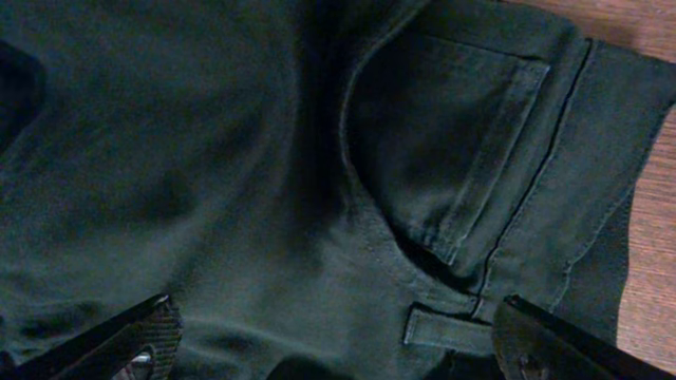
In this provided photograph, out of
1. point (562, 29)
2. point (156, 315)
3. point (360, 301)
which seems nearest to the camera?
point (156, 315)

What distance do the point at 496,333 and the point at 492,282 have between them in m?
0.042

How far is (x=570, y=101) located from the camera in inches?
4.67

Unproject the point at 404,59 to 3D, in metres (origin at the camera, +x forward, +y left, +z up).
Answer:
(0.126, -0.025, 0.047)

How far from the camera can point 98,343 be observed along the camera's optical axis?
0.066m

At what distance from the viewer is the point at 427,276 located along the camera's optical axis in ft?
0.429

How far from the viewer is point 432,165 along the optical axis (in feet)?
0.421

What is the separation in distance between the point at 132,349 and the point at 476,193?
11.5cm

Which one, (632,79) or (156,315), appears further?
(632,79)

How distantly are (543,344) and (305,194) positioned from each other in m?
0.095

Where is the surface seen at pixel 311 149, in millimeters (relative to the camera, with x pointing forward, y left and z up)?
(139, 10, 16)

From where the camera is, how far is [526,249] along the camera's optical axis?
133 mm

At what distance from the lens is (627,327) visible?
161 millimetres

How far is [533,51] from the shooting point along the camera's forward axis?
117mm

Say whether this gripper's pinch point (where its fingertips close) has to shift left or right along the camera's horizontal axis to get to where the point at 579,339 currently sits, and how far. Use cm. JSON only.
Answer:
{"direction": "right", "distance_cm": 4.8}

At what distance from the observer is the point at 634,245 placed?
155 millimetres

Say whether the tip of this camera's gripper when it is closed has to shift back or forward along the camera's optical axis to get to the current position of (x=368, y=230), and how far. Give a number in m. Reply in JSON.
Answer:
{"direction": "forward", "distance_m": 0.038}

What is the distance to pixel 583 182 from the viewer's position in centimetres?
12.6

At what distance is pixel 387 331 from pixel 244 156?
0.095 meters

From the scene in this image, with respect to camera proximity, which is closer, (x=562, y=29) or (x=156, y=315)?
(x=156, y=315)

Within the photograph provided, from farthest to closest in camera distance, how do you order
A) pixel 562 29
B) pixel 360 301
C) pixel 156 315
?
1. pixel 360 301
2. pixel 562 29
3. pixel 156 315

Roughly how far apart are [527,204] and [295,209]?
0.090m

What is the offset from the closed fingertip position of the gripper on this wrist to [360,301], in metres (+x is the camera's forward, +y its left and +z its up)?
(0.048, -0.011, -0.012)

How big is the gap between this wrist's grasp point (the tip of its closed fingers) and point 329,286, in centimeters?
5.1

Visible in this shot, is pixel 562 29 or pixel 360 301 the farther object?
pixel 360 301

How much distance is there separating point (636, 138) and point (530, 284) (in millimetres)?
66

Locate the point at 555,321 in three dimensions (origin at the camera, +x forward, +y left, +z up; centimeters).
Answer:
(7.5, -4.8, -2.9)
